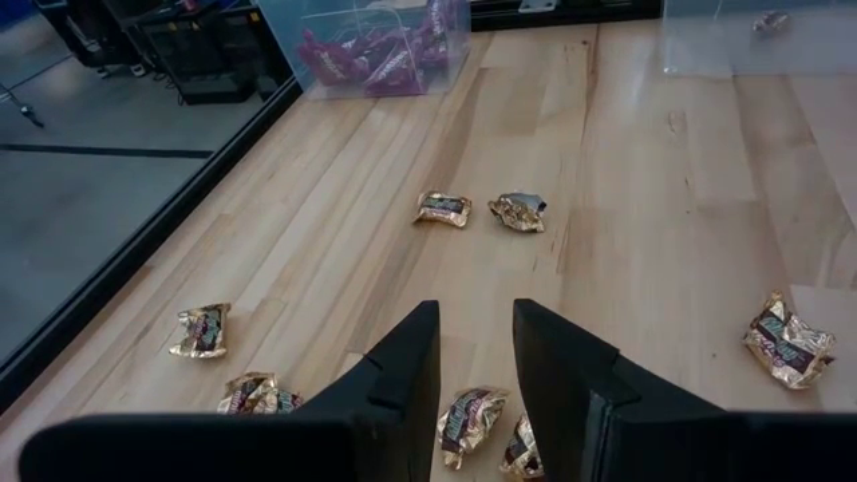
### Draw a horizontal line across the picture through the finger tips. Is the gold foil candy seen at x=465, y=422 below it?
Yes.

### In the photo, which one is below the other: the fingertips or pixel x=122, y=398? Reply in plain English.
In the photo, pixel x=122, y=398 is below the fingertips.

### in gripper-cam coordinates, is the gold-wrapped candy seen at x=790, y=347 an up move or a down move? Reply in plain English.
The answer is down.

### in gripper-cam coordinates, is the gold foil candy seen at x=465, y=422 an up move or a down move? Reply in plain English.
The answer is down.

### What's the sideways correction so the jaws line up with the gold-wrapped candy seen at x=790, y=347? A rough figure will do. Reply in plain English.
19 centimeters right, roughly.

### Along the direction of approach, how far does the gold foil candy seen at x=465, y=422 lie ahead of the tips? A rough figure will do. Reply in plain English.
Around 9 centimeters forward.

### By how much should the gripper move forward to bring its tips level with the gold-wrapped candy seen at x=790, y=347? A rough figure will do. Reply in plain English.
Estimated 11 centimeters.

